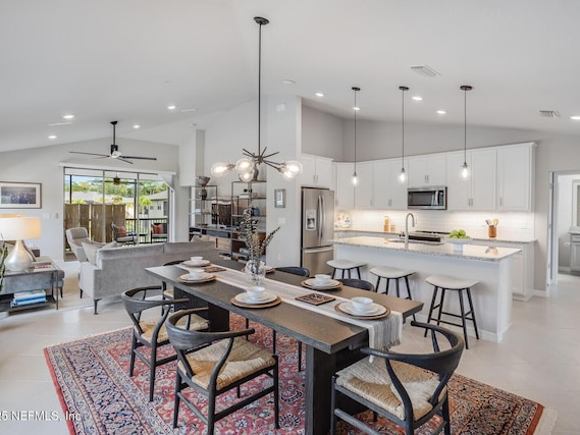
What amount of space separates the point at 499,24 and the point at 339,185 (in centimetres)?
509

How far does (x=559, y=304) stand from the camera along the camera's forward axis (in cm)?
497

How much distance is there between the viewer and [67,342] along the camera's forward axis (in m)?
3.53

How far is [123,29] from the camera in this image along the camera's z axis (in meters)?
3.02

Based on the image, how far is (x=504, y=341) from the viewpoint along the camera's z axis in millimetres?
3579

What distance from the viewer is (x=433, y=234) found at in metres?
6.31

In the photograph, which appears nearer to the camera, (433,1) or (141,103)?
(433,1)

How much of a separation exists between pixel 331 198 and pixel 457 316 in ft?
12.0

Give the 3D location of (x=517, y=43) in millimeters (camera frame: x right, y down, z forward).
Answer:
(1695, -1298, 2495)

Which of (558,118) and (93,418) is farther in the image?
(558,118)

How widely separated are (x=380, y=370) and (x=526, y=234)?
4919 millimetres

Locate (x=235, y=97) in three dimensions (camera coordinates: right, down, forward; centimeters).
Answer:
(-108, -241, 684)

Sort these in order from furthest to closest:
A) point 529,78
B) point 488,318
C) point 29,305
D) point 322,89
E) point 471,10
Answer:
point 322,89 → point 29,305 → point 488,318 → point 529,78 → point 471,10

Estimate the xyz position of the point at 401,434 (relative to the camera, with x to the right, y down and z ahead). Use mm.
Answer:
(711, 1386, 2154)

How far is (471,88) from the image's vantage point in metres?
3.82

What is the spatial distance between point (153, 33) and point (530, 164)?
5.53 metres

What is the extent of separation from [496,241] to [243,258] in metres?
5.06

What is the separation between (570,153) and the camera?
520 cm

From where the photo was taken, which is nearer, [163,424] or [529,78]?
[163,424]

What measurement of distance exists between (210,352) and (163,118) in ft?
20.4

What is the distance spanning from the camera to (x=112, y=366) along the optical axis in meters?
3.05

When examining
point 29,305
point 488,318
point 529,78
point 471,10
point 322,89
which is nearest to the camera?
point 471,10

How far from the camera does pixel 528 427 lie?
2.19m
